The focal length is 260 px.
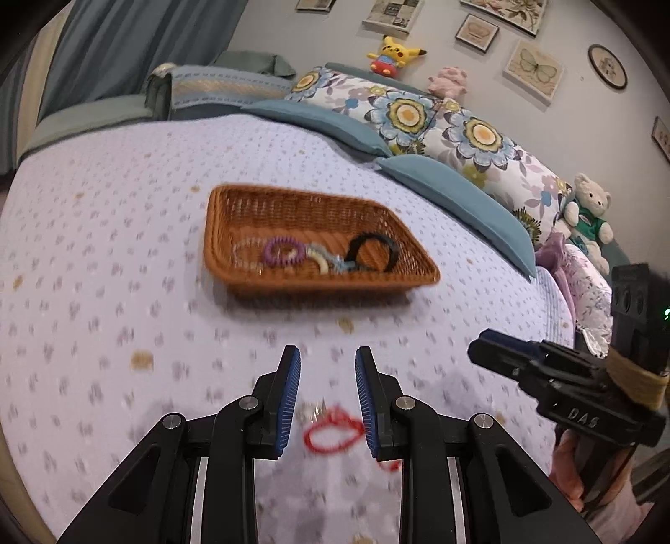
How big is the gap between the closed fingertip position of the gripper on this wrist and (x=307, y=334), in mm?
135

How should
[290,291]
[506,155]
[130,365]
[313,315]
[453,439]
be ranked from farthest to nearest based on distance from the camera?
[506,155] > [313,315] > [290,291] > [130,365] > [453,439]

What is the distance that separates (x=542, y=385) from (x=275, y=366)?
0.209 meters

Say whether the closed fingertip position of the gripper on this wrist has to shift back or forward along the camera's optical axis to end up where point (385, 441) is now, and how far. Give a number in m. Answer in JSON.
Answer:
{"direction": "back", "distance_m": 0.067}

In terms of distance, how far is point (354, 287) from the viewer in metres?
0.257

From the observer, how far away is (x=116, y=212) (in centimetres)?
27.1

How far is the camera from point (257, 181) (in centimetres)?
47.7

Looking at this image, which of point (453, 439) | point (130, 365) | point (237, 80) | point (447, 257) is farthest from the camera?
point (237, 80)

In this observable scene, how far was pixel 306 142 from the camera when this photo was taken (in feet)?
2.499

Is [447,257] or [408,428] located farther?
[447,257]

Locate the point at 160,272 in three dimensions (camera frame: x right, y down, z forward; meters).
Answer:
(-0.187, -0.016, 0.241)

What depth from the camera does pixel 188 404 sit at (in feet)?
0.532

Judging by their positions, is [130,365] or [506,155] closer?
[130,365]

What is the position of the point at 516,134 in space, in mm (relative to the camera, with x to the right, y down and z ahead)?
(895, -733, 834)

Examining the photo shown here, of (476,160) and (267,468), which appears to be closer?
(267,468)

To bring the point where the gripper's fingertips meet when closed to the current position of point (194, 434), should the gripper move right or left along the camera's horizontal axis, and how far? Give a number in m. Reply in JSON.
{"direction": "left", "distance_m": 0.041}

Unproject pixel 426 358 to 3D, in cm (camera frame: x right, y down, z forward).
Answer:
(11.9, 8.8, 29.2)

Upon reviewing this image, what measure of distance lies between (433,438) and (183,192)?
18.30 inches

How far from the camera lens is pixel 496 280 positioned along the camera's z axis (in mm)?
562

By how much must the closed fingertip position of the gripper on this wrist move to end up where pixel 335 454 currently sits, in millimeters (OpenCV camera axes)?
(5, 100, 47)

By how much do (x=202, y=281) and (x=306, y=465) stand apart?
8.22 inches

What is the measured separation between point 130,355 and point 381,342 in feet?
0.854

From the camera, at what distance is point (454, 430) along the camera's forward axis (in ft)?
0.208

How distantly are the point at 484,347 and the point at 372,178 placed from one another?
68.7cm

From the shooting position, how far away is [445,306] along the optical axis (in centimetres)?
38.7

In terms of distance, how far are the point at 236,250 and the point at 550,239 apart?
106.9 cm

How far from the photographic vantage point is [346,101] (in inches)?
35.88
